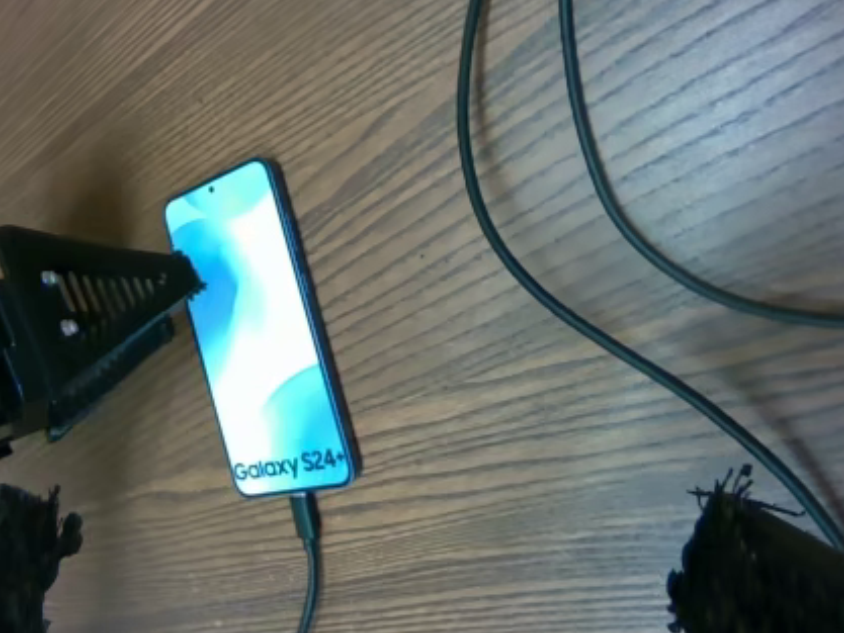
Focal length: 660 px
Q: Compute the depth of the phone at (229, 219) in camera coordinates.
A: The phone at (229, 219) sits about 31.9 cm away.
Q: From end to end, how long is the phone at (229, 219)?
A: About 15.6 cm, I think.
